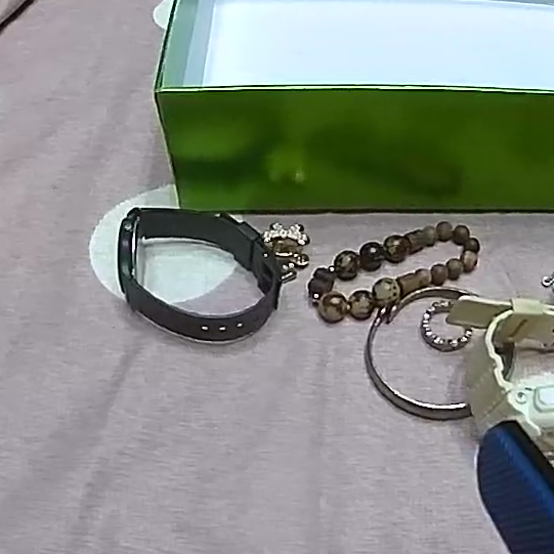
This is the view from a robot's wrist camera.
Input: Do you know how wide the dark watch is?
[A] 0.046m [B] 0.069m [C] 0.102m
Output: [B] 0.069m
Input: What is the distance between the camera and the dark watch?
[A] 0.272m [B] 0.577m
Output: [A] 0.272m
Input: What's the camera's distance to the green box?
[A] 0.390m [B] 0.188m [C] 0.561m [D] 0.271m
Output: [A] 0.390m
